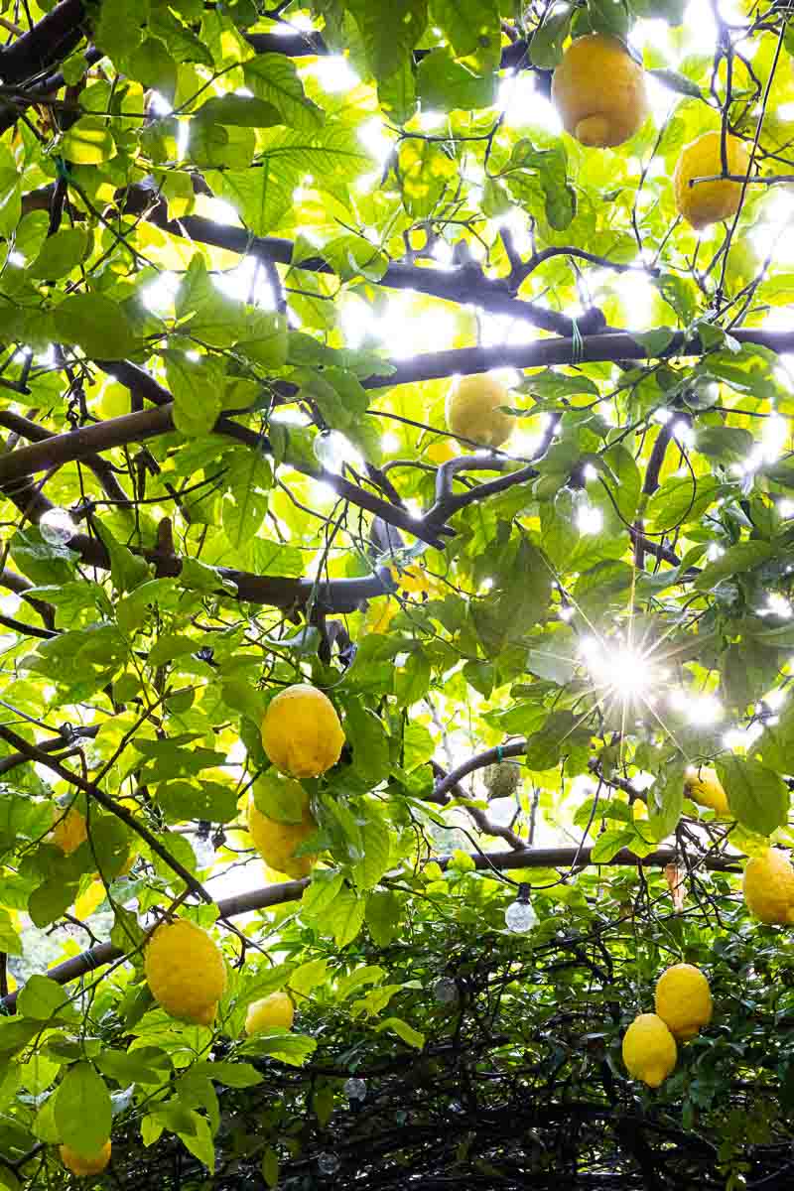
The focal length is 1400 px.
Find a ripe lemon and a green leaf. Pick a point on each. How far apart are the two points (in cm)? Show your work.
Ripe lemon: at (598, 90), depth ≈ 121.6 cm
Green leaf: at (193, 392), depth ≈ 116.5 cm
Gap in the image plane ≈ 43.8 cm
Depth gap = 121.6 - 116.5 = 5.1 cm
Total distance = sqrt(gap in the image plane^2 + depth gap^2) = sqrt(43.8^2 + 5.1^2) = 44.1 cm
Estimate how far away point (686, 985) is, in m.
1.649
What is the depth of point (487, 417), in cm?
175.5
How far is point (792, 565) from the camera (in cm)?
120.2
